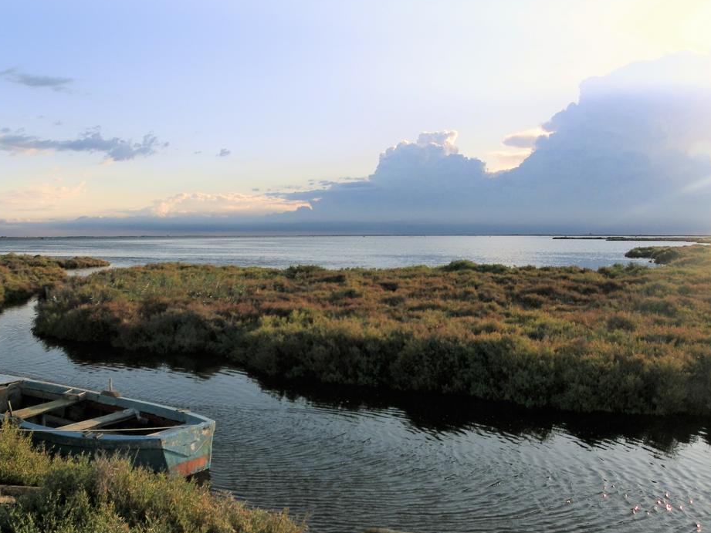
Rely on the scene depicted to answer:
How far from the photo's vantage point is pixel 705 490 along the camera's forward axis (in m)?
11.1

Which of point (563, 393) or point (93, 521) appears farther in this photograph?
point (563, 393)

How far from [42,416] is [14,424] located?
2.65 metres

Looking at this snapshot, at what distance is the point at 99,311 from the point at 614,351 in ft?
68.6

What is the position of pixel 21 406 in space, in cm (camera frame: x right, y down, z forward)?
(-778, 328, 1369)

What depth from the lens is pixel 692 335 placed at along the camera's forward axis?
1879cm

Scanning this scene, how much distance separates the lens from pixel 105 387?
59.2ft

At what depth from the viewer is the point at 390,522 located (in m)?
9.31

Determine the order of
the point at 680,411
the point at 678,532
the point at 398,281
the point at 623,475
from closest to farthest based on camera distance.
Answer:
the point at 678,532 < the point at 623,475 < the point at 680,411 < the point at 398,281

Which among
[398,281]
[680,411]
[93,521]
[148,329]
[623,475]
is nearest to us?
[93,521]

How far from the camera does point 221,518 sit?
248 inches

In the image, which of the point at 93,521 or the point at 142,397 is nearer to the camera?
the point at 93,521

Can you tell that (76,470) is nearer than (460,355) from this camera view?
Yes

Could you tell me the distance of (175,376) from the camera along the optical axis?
19.6 meters

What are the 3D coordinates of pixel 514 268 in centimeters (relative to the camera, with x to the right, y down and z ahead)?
(1246, 20, 4854)

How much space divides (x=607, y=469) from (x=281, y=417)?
7.38 m

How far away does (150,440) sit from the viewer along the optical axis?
9.78m

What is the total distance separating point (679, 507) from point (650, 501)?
426 millimetres

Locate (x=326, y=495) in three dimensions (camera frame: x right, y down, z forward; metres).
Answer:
(-0.49, 3.88, 10.24)

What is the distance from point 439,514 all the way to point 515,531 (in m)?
1.15

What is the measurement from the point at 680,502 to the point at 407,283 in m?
26.7

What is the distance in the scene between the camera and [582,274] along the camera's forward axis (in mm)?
42776

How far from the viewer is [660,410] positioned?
50.3 feet
